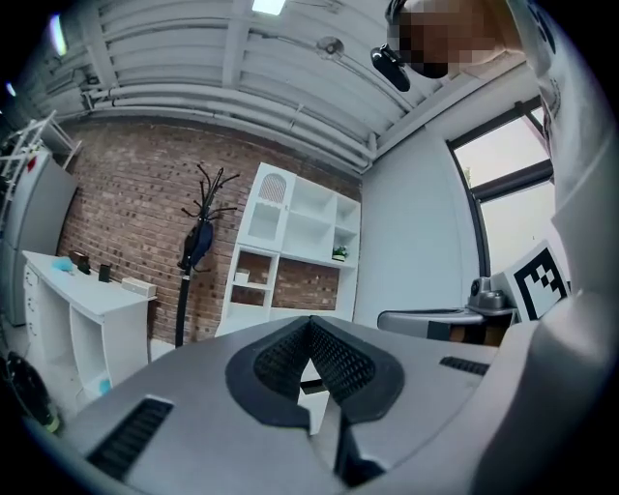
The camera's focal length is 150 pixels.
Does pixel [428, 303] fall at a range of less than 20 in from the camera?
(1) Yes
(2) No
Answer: (2) No
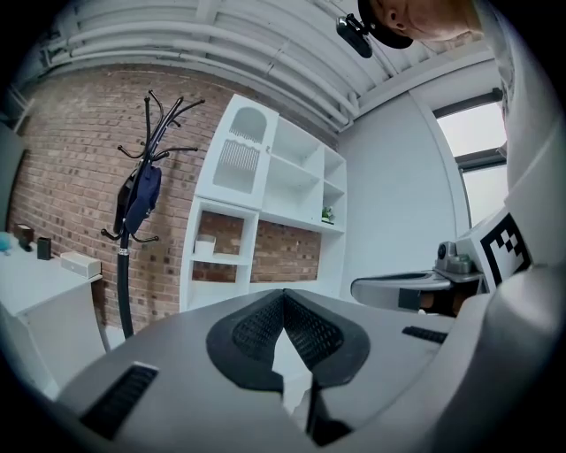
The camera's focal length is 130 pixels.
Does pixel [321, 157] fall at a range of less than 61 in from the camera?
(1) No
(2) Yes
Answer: (2) Yes
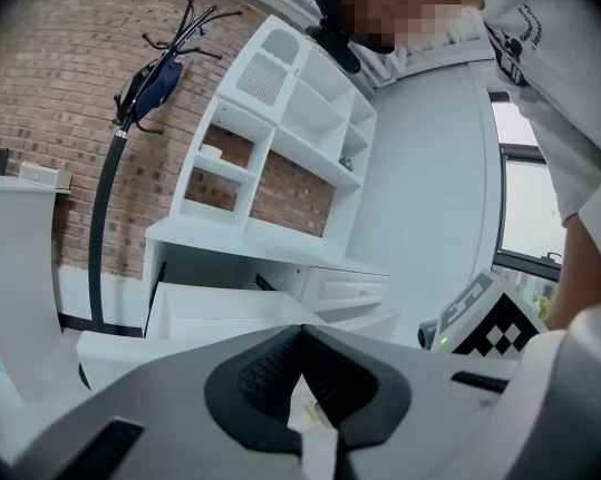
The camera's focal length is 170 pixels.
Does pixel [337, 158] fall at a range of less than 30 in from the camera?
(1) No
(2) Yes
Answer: (1) No
